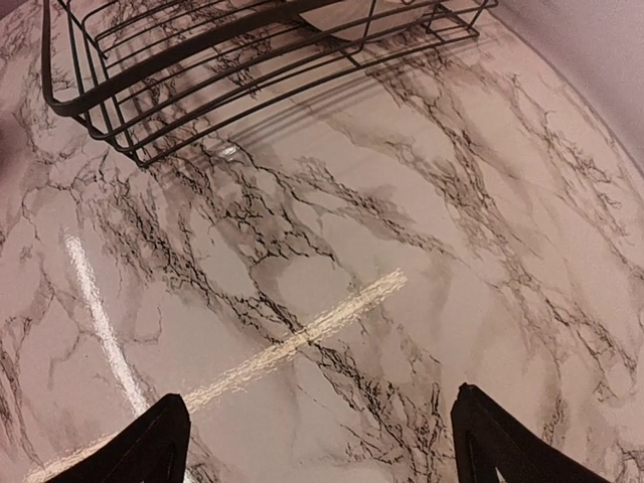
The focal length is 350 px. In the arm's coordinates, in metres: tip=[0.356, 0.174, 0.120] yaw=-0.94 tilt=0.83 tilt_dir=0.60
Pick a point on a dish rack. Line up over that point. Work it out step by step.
Dish rack: at (135, 44)
Spot straight below the gripper: (312, 389)
Offset right in the image ≈ -0.191 m
Offset up in the image ≈ 0.319 m
Image right, in the arm's axes = (cos(yaw), sin(yaw)) = (cos(-0.94), sin(-0.94)) = (0.590, -0.808)
Image up, in the arm's axes = (-sin(yaw), cos(yaw)) = (0.808, 0.590)
Move = offset right · image right + offset up · image up = -0.191 · (0.590, -0.808) + 0.319 · (0.808, 0.590) = (0.145, 0.343) m
Goal = tip + move = (0.356, 0.174) + (0.145, 0.343) = (0.501, 0.517) m
Length of the move = √(0.145² + 0.343²) = 0.372 m
Lined up before moving (within 0.02 m)? 0.372 ≥ 0.02, so no
